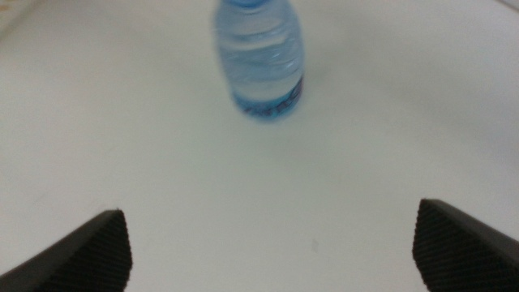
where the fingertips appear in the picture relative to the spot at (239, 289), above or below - Above.
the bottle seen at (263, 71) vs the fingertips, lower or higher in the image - Higher.
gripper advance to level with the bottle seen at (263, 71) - 16.8 cm.
